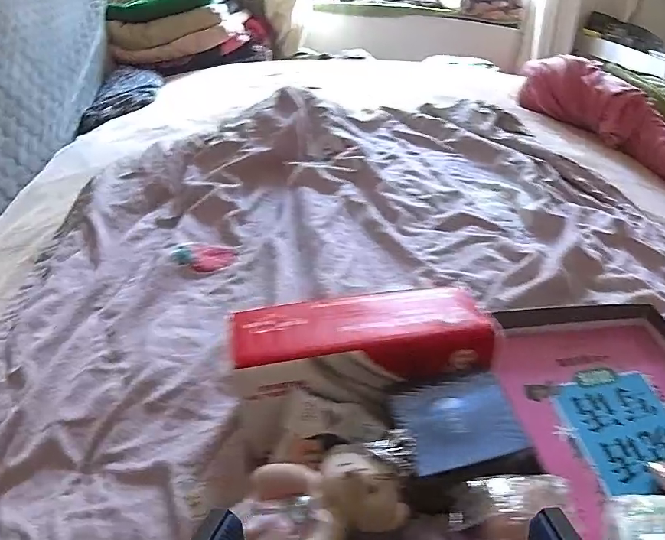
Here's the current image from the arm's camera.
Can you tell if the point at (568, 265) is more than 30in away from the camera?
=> No
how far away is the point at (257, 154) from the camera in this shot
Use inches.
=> 26.6
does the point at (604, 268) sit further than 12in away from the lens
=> Yes
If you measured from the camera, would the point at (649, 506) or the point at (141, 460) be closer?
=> point at (649, 506)
